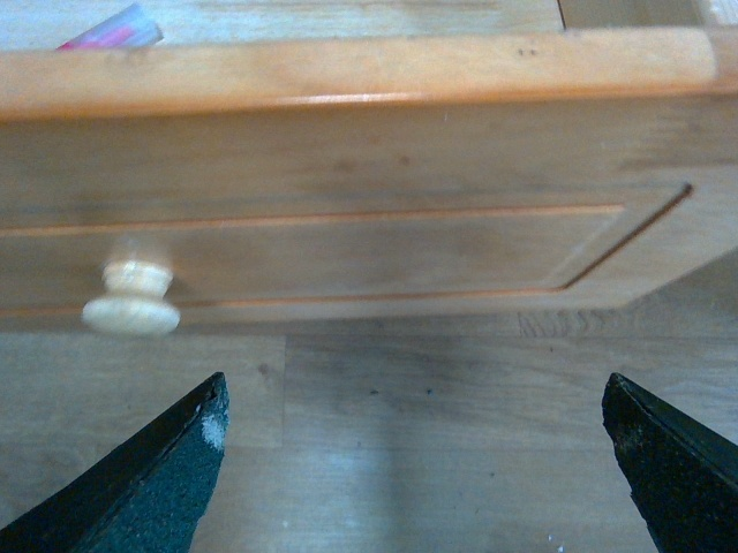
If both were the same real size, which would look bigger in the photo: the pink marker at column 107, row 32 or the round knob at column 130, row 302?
the round knob
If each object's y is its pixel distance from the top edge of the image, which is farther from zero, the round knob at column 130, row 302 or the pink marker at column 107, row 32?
the round knob
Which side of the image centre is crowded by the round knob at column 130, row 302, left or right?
left
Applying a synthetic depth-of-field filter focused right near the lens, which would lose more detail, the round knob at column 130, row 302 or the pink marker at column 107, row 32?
the pink marker
